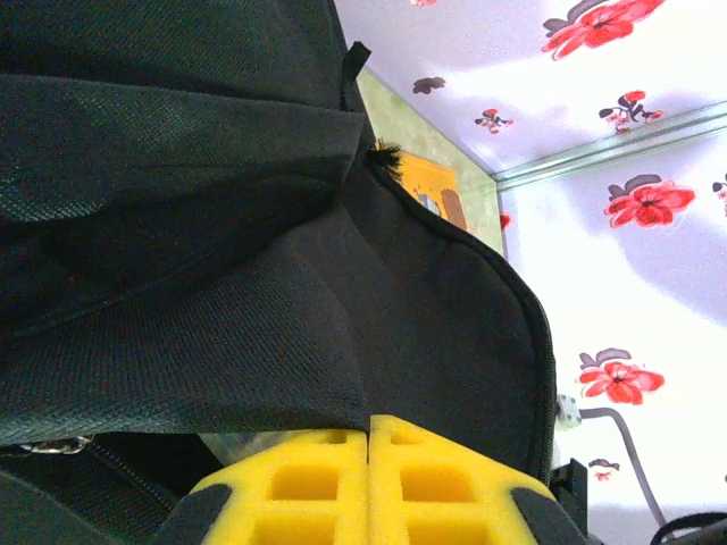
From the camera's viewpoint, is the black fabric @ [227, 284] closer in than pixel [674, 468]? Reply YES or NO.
YES
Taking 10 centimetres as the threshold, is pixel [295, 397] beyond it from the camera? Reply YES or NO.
NO
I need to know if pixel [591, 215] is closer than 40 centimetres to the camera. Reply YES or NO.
NO
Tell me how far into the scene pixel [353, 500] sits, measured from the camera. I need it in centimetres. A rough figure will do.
6 centimetres
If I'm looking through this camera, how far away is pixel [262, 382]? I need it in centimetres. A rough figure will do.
9 centimetres
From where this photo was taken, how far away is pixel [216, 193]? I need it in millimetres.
119 millimetres
